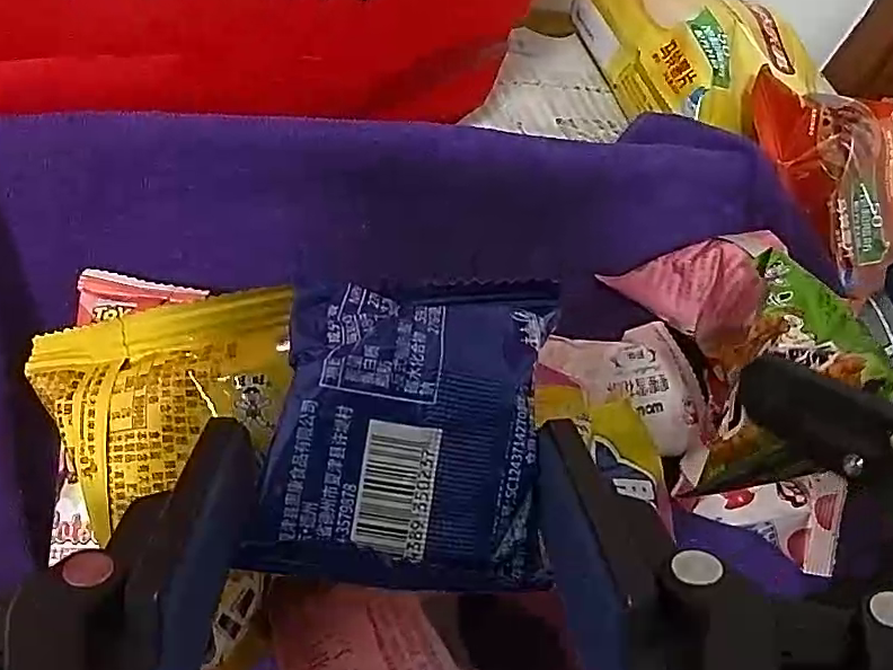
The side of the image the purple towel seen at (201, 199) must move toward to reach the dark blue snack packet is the right.
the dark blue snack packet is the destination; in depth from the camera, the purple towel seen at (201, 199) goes closer
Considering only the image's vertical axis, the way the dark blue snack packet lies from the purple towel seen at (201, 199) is down.
